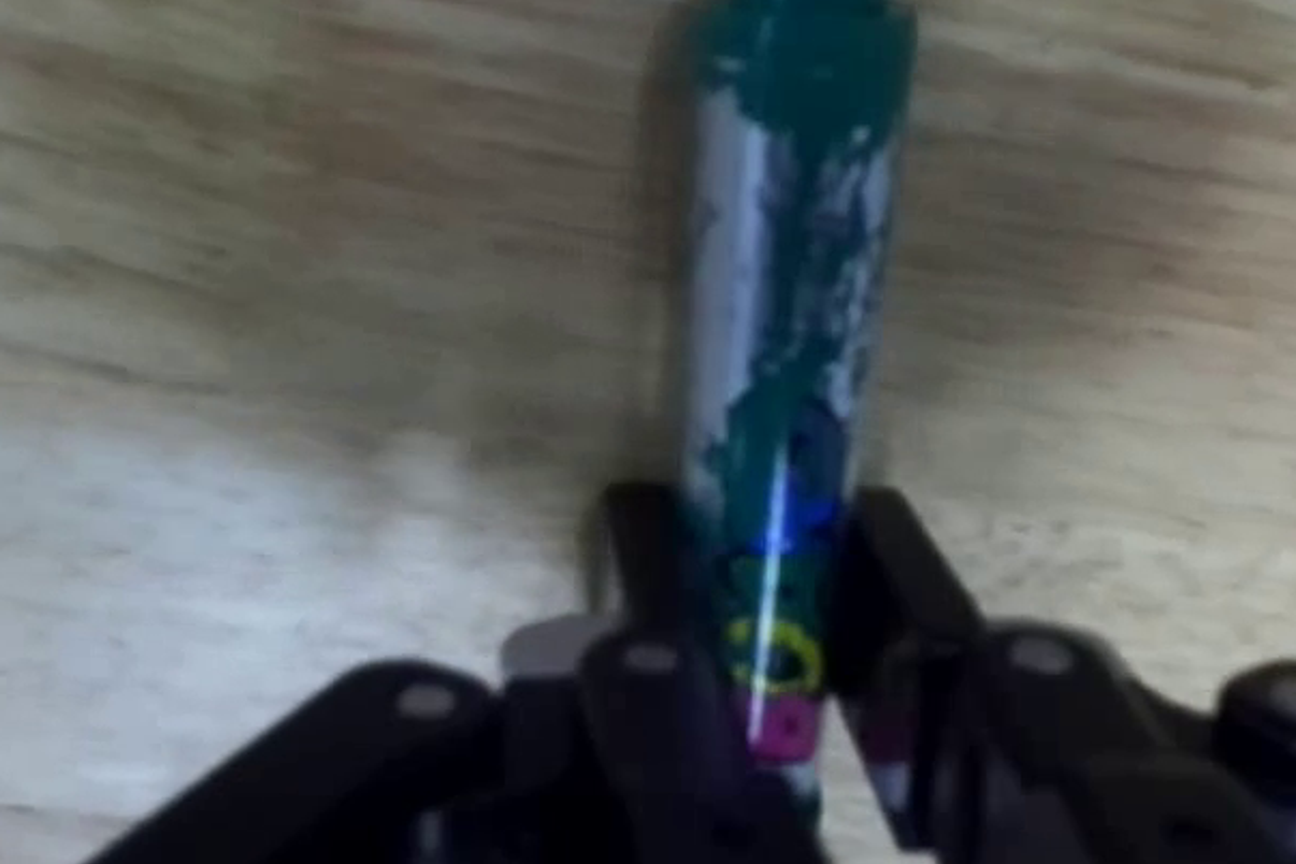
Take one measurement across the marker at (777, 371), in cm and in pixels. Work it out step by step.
Physical size ≈ 1.7 cm
Edges: (680, 367), (866, 376)
Size in the image = √((866 - 680)² + (376 - 367)²) = 186 px
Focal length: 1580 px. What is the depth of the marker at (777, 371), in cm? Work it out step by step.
Depth = focal length × physical size / size in the image = 1580 × 1.7 / 186 = 14.4 cm
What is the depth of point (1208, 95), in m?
0.162
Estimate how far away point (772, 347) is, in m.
0.142
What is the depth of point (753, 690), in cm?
15.6
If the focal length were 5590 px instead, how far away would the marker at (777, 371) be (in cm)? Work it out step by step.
Depth = focal length × physical size / size in the image = 5590 × 1.7 / 186 = 51.1 cm
